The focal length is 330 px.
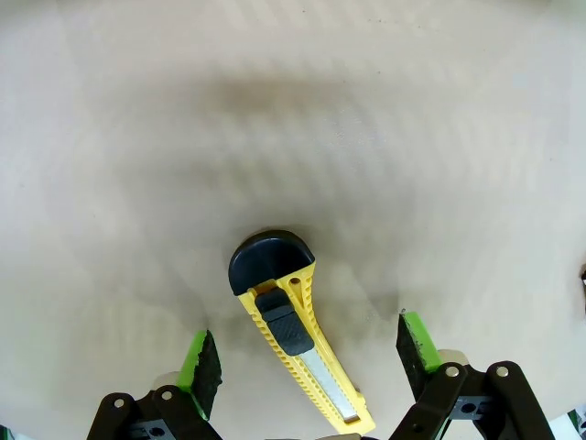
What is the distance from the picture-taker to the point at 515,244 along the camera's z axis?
0.15 metres

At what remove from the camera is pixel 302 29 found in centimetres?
11.1

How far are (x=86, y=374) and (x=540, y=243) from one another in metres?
0.28

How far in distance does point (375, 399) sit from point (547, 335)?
0.13 m

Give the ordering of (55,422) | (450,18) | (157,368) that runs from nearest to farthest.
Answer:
(450,18) < (157,368) < (55,422)

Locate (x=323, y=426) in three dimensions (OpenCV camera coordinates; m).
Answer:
(0.020, 0.128, 0.182)

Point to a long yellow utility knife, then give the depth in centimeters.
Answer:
(298, 346), 14.2 centimeters

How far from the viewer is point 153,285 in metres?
0.14

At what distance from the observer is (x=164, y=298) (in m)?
0.15

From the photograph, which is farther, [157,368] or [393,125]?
[157,368]

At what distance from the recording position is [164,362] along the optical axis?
0.16m

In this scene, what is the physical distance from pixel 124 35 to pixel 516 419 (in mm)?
190

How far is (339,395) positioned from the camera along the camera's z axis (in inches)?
6.45

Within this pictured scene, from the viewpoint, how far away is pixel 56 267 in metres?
0.14

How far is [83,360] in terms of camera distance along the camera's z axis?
159 mm

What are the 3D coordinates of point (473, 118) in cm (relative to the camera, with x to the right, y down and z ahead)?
(8.0, -4.6, 12.5)
